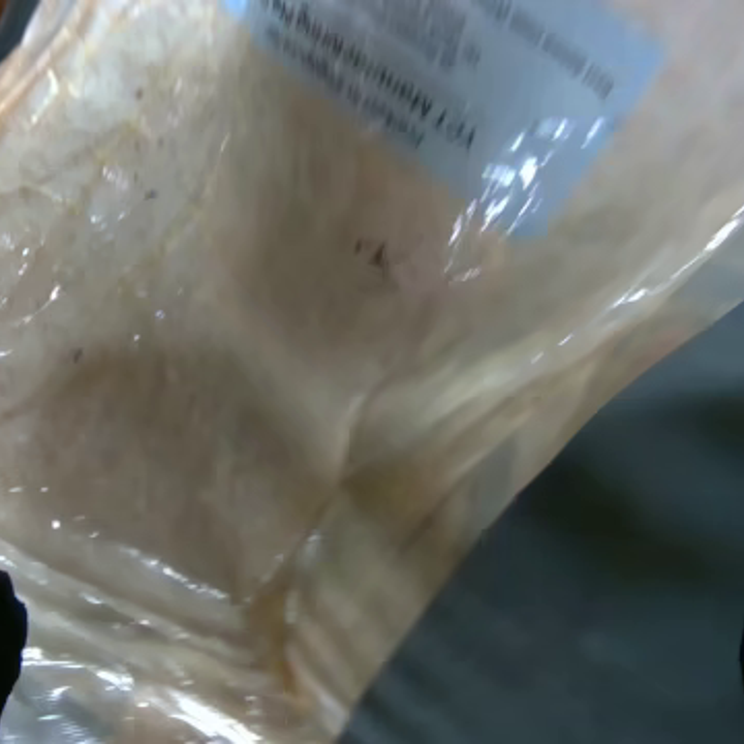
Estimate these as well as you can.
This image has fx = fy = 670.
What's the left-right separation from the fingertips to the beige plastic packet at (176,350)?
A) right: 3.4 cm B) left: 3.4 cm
B
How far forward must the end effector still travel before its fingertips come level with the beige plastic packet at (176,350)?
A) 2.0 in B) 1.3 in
A
